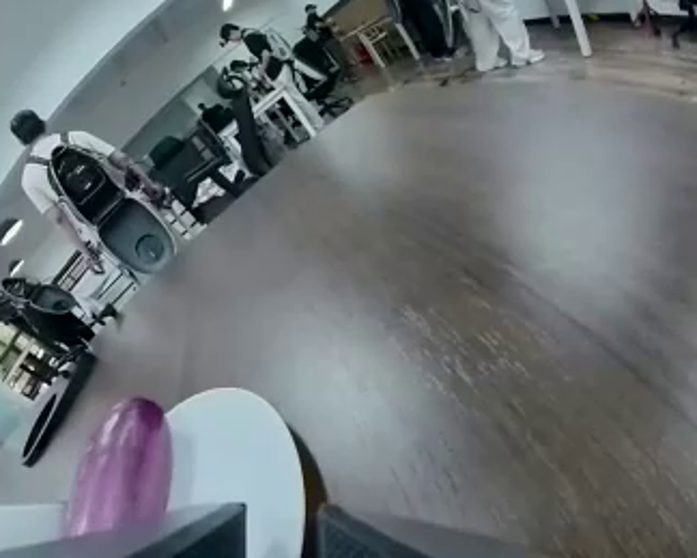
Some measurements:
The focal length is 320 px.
Q1. distance the eggplant at pixel [121, 466] and pixel [463, 468]
A1. 15.5 cm

Q2. Depth comparison between pixel [198, 492] and pixel [7, 145]: which is farther?
A2. pixel [7, 145]

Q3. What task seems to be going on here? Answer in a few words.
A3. Picking or placing an eggplant

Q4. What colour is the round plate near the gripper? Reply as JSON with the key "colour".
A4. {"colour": "white"}

Q5. Pixel [459, 216] — depth?
A5. 18.9 cm

Q6. So how far away from us is the eggplant at pixel [121, 466] in this picture?
A6. 11.7 cm

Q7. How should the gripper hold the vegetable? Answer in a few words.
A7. Gently, around its middle

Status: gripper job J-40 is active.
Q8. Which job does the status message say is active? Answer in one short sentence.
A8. The active job is J-40.

